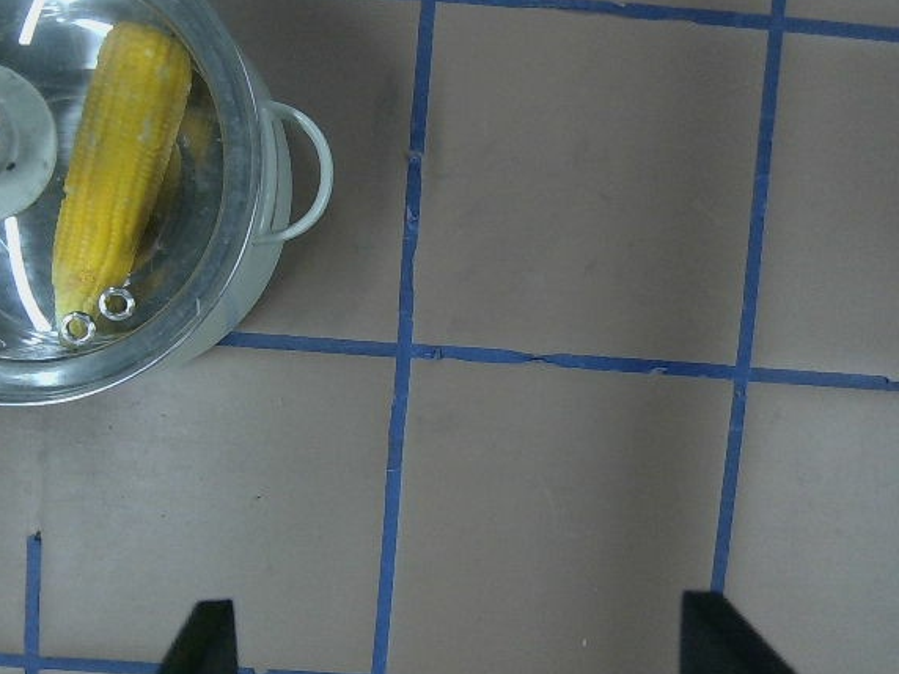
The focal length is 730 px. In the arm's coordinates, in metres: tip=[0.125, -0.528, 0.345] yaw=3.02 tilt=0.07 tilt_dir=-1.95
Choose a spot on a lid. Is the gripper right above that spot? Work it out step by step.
Lid: pixel (84, 63)
Spot straight below the gripper: (409, 419)
Error right in the image ≈ -0.197 m
Error up in the image ≈ 0.227 m
Image right, in the arm's axes = (cos(yaw), sin(yaw)) = (cos(3.02), sin(3.02)) = (-0.993, 0.121)
Image up, in the arm's axes = (-sin(yaw), cos(yaw)) = (-0.121, -0.993)
Move = error right × image right + error up × image up = -0.197 × (-0.993, 0.121) + 0.227 × (-0.121, -0.993) = (0.168, -0.249) m
Goal = tip + move = (0.125, -0.528) + (0.168, -0.249) = (0.293, -0.777) m
Length of the move = √(0.168² + (-0.249)²) = 0.300 m
Lined up (within 0.02 m)? 0.300 ≥ 0.02, so no
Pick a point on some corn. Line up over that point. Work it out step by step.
Corn: pixel (139, 88)
Spot straight below the gripper: (409, 419)
Error right in the image ≈ -0.147 m
Error up in the image ≈ 0.195 m
Image right, in the arm's axes = (cos(yaw), sin(yaw)) = (cos(3.02), sin(3.02)) = (-0.993, 0.121)
Image up, in the arm's axes = (-sin(yaw), cos(yaw)) = (-0.121, -0.993)
Move = error right × image right + error up × image up = -0.147 × (-0.993, 0.121) + 0.195 × (-0.121, -0.993) = (0.122, -0.211) m
Goal = tip + move = (0.125, -0.528) + (0.122, -0.211) = (0.247, -0.739) m
Length of the move = √(0.122² + (-0.211)²) = 0.244 m
Lined up before moving (within 0.02 m)? 0.244 ≥ 0.02, so no
